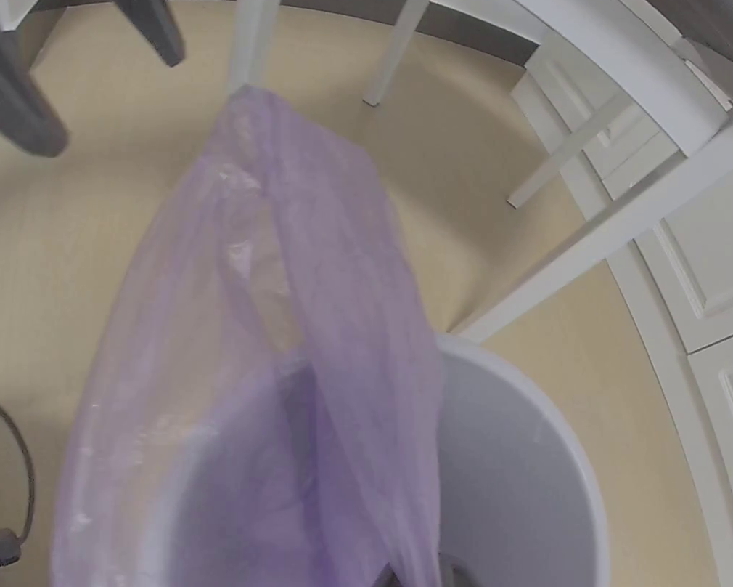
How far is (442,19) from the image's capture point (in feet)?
3.005

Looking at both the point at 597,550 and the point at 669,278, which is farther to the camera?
the point at 669,278

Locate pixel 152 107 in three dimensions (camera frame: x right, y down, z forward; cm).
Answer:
(-32.7, -28.8, 52.4)

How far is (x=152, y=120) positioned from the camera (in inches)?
20.14

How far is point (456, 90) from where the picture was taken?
2.728ft

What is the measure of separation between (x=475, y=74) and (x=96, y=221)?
3.032 ft

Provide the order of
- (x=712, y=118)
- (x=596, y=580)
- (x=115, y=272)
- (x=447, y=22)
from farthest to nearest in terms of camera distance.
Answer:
(x=447, y=22), (x=115, y=272), (x=712, y=118), (x=596, y=580)

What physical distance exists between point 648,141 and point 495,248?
395 millimetres

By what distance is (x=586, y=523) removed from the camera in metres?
0.163

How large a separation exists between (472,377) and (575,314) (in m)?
0.512

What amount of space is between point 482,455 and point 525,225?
54.7 centimetres

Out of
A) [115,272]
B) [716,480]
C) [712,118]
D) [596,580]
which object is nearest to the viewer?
[596,580]

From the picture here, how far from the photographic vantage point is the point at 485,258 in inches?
22.87

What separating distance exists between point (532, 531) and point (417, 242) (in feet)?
1.391

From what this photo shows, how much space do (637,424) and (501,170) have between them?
1.819ft

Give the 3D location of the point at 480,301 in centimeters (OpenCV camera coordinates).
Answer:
(16.7, 0.9, 53.4)

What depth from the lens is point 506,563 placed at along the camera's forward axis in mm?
196

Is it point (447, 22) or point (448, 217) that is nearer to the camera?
point (448, 217)

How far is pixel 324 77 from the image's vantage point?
69.1cm

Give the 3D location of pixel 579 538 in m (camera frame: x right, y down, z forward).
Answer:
(0.120, 0.137, 0.162)

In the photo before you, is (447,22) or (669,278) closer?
(669,278)

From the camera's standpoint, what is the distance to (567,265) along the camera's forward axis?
0.288m

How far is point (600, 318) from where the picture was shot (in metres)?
0.618
